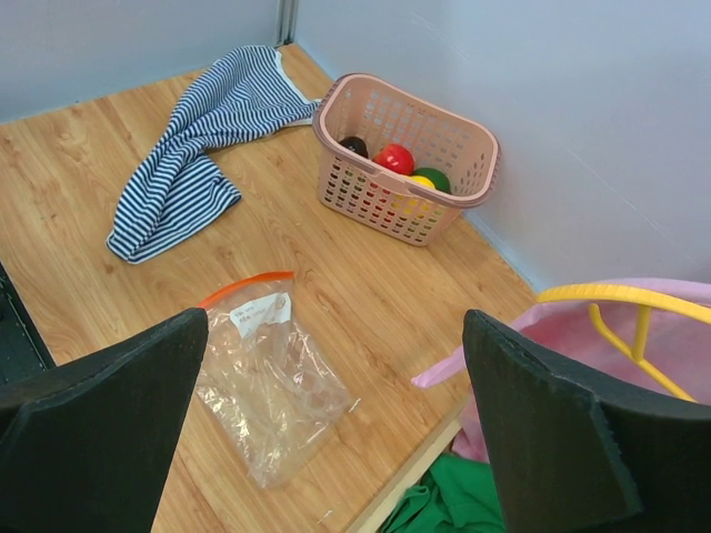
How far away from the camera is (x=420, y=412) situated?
25.41 inches

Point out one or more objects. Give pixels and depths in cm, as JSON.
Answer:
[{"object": "pink basket", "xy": [378, 205], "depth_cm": 72.4}, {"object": "fake food", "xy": [391, 157], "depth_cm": 78.5}, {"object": "zip-top bag", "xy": [272, 382], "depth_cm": 60.4}, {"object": "blue-striped cloth", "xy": [189, 167], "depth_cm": 72.5}]

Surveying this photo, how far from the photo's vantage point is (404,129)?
31.22 inches

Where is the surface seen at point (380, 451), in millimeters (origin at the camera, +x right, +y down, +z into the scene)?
(40, 264, 605)

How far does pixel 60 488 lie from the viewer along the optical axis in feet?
0.25

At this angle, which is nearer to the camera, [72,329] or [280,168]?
[72,329]

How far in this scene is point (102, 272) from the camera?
0.64 m

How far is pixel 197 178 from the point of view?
724 millimetres

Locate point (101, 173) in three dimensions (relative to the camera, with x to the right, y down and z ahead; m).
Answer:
(-0.424, -0.152, 0.724)

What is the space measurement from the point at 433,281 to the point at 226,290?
1.163 feet

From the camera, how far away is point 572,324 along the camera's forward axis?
32.4 centimetres

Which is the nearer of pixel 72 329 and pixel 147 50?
pixel 72 329

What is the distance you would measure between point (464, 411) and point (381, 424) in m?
0.12

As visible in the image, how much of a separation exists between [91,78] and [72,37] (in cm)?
8.5

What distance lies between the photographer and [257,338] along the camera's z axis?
586 millimetres

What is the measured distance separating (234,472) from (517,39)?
72.7cm

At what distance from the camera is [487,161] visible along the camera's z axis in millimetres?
718
